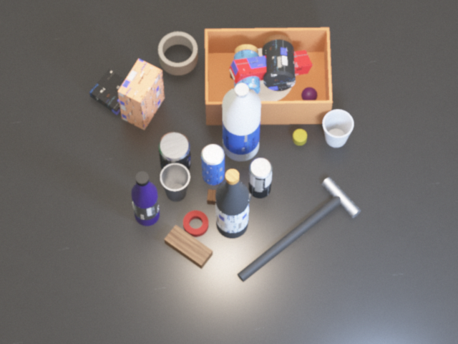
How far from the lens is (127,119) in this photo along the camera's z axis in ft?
12.499

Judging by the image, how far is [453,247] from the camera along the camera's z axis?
3.697m

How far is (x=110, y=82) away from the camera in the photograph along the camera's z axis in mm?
3833

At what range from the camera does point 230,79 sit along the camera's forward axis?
3.863 metres

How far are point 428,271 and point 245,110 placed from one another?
584mm

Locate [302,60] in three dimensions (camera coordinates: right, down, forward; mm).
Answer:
(177, -268, 3776)

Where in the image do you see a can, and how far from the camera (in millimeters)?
(174, 150), 3674 millimeters

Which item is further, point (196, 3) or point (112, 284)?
point (196, 3)

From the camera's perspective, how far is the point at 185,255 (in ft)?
12.038

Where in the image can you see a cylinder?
(300, 137)

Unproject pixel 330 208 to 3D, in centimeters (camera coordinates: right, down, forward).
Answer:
(24.0, 8.7, 371.0)

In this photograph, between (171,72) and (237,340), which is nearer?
(237,340)

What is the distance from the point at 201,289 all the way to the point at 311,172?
0.397 meters

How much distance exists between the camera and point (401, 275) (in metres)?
3.671

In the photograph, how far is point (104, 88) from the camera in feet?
12.554

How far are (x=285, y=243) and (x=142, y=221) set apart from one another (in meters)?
0.341

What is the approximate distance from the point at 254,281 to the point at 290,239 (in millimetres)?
129

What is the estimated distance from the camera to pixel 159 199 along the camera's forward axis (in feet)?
12.284
